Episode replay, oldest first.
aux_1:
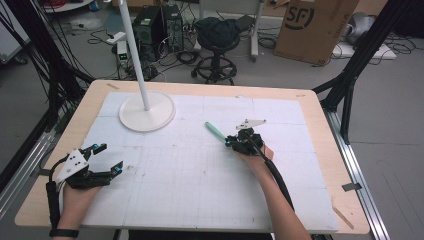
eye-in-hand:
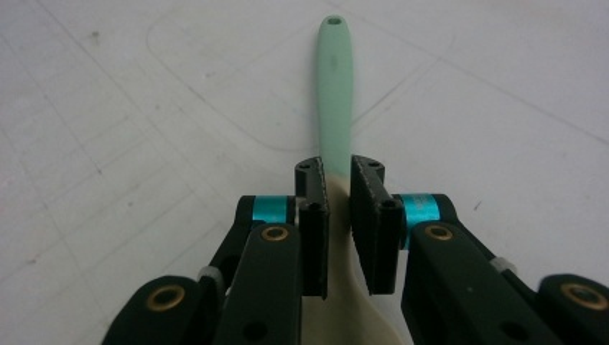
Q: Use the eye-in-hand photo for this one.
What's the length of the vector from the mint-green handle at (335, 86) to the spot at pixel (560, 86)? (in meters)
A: About 0.097 m
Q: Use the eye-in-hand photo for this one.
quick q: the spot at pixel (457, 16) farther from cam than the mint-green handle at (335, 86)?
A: Yes
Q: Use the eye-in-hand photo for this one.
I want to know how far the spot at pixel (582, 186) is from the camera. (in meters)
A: About 0.109 m
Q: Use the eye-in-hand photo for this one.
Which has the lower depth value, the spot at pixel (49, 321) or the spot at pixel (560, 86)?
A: The spot at pixel (49, 321)
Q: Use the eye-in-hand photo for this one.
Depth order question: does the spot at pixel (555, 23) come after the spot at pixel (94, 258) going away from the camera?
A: Yes
